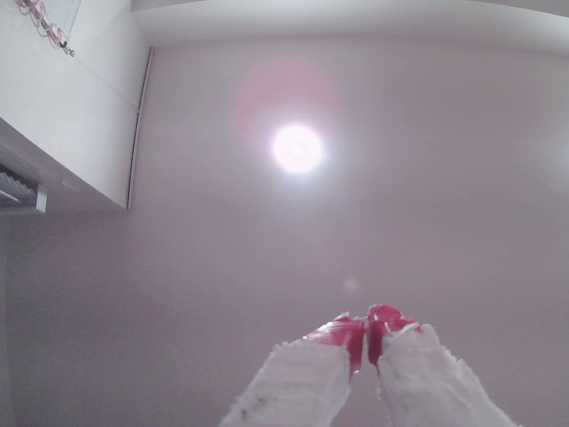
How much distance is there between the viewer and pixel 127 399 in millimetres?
436

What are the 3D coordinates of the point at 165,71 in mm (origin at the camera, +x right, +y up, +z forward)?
(-132, 155, 498)

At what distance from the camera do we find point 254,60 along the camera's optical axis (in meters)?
0.491

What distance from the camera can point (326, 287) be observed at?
0.442 m

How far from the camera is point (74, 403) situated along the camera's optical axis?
0.439 meters

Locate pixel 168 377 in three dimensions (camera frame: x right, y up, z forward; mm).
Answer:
(-116, -158, 437)

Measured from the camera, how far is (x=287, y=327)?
43.8 cm

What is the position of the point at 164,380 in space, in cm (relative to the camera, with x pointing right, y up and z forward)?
(-12.0, -16.2, 43.7)

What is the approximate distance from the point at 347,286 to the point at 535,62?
0.335 metres

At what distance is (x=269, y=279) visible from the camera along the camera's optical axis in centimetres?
44.8

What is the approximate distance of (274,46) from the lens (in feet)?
1.616

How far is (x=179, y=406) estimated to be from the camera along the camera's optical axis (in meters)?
0.431

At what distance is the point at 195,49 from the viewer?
499mm
